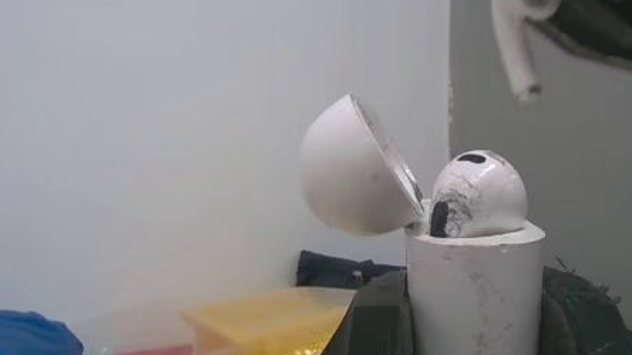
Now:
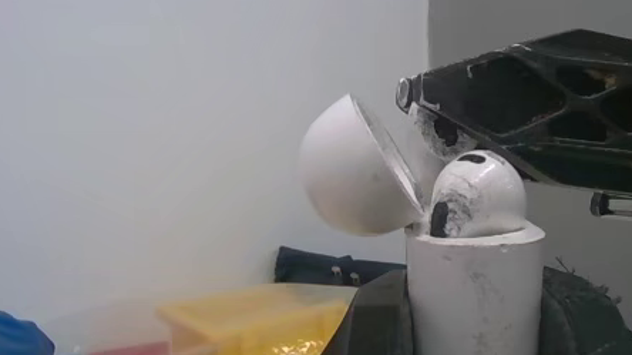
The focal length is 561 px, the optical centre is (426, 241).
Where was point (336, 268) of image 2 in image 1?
[358, 273]
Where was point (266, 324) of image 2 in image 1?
[289, 327]
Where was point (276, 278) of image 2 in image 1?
[298, 282]
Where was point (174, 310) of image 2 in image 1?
[198, 312]
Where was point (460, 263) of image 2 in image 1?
moved
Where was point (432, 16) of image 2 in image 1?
[453, 22]
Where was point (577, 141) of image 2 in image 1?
moved
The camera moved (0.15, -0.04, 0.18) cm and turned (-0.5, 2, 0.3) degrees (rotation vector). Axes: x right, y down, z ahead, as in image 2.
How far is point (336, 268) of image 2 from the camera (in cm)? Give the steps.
In image 1: (358, 273)
Lens distortion: small
Corrected for the turn = (358, 273) rotated by (0.5, -2, -0.3) degrees = (338, 269)
Disparity in x = 338 - 336 = 2 px, too small to triangulate
Depth by eye ≈ 65.0 cm
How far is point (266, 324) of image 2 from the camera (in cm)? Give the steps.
In image 1: (289, 327)
Lens distortion: small
Corrected for the turn = (289, 327) rotated by (0.5, -2, -0.3) degrees = (269, 324)
Disparity in x = 269 - 266 = 3 px, too small to triangulate
Depth by eye ≈ 49.4 cm
